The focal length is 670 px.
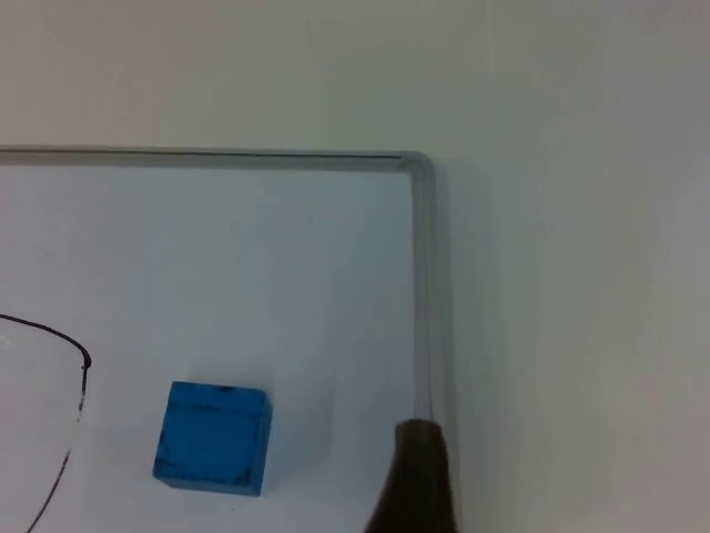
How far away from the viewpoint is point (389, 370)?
418 millimetres

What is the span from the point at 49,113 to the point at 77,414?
23.4 cm

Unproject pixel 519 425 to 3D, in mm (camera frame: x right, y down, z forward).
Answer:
(99, 84, 405)

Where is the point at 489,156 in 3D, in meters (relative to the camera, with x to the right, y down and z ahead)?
(0.098, -0.093, 0.488)

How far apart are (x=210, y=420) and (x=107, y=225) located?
0.180 meters

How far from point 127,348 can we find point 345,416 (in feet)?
0.470

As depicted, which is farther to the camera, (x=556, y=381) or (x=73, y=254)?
(x=73, y=254)

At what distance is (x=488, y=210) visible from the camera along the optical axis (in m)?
0.469

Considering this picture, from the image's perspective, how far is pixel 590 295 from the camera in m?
0.441

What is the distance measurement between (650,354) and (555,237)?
9.7cm

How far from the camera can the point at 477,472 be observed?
0.394 m

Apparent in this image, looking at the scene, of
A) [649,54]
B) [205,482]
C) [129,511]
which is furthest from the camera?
[649,54]

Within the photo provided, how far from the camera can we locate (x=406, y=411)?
407mm

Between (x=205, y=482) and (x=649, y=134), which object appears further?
(x=649, y=134)

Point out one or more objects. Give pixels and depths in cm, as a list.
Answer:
- blue cube (213, 436): 35.0 cm

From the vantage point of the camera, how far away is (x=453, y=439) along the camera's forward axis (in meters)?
0.402

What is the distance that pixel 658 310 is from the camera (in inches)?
17.22

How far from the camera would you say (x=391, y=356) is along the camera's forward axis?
0.421 meters
